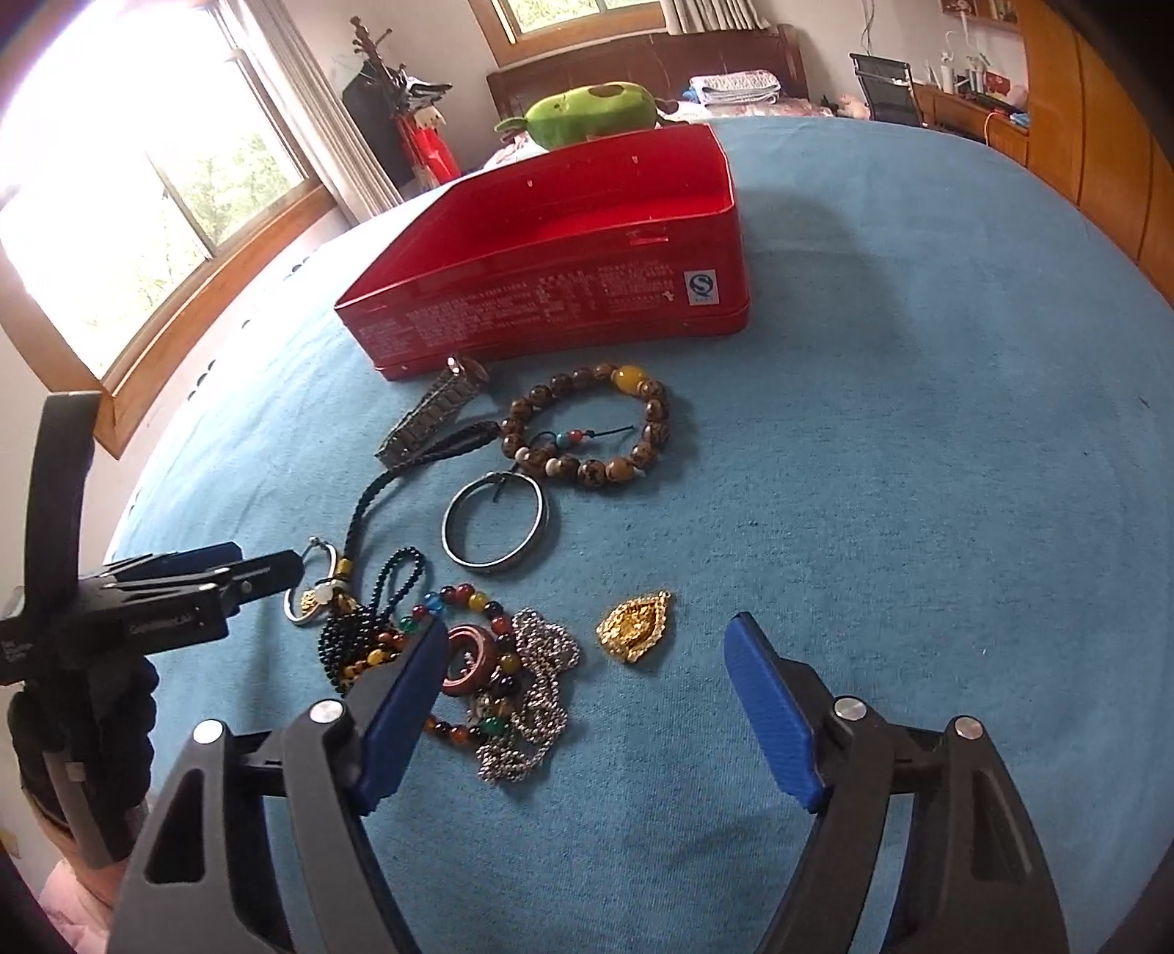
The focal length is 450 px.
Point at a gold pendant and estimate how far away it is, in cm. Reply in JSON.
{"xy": [635, 628], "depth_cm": 14.7}
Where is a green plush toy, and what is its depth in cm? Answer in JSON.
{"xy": [587, 111], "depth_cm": 42.8}
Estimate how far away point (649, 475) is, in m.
0.183
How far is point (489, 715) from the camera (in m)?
0.144
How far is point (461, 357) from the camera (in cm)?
23.3
